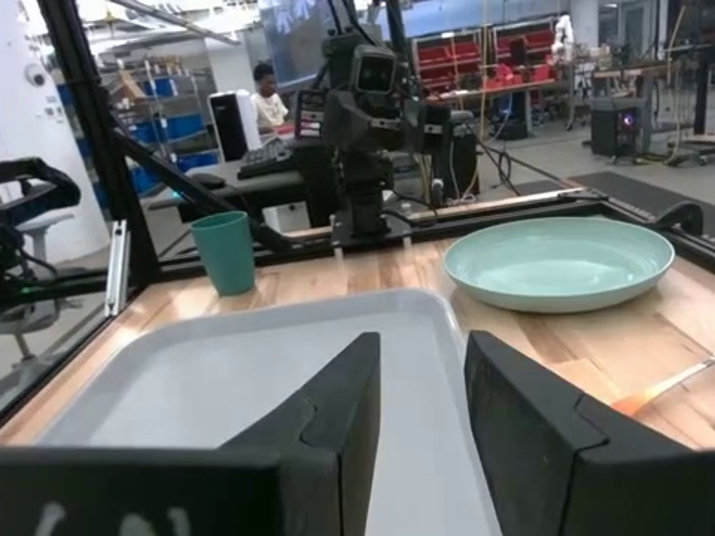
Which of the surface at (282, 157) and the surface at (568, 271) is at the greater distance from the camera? the surface at (282, 157)
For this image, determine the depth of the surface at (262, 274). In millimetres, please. 787 mm
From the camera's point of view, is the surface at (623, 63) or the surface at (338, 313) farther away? the surface at (623, 63)
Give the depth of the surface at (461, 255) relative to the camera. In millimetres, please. 642 mm
